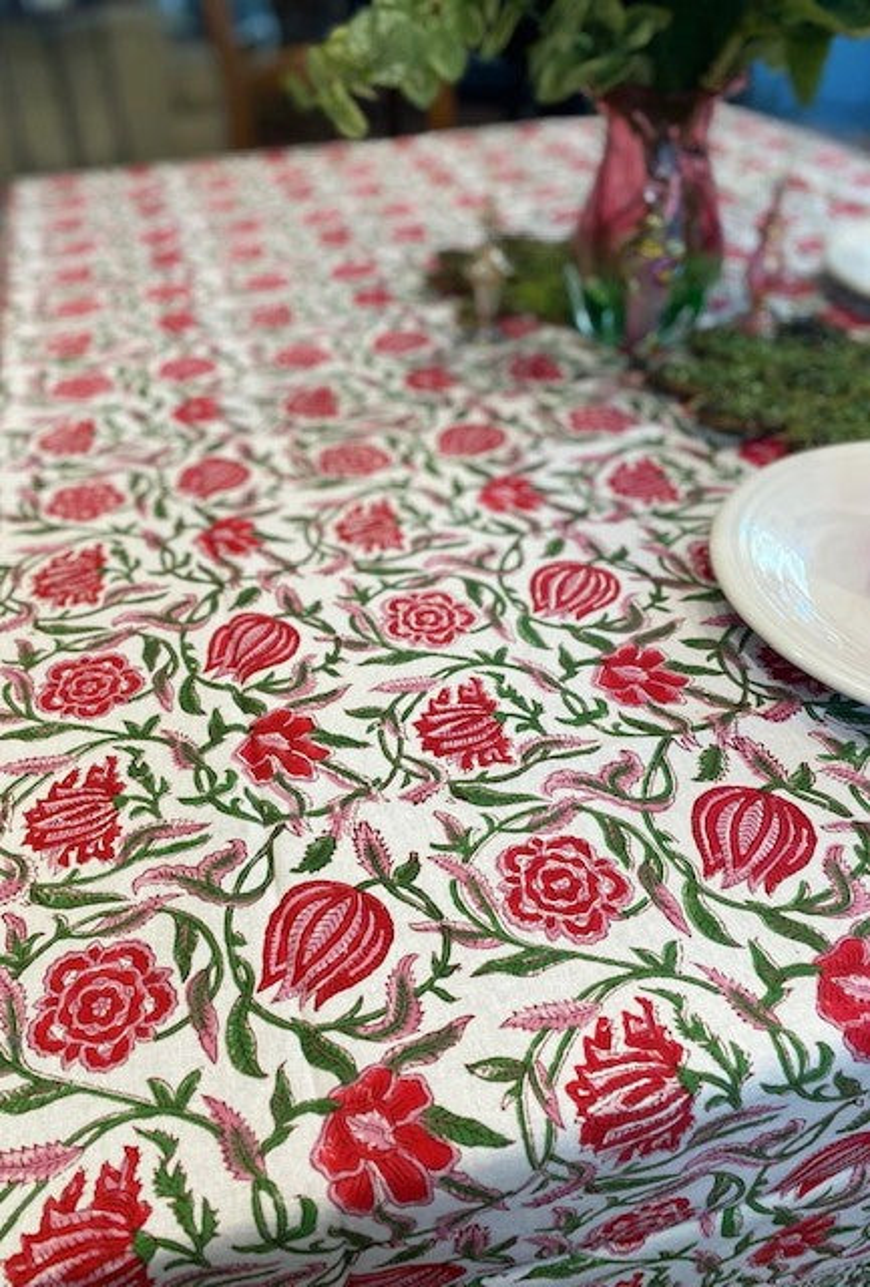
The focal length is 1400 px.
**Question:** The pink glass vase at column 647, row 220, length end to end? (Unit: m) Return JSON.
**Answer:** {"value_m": 0.210}

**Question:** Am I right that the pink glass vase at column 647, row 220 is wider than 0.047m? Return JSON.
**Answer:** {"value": true}

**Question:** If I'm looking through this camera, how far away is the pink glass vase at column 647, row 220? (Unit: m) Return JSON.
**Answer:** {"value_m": 1.127}

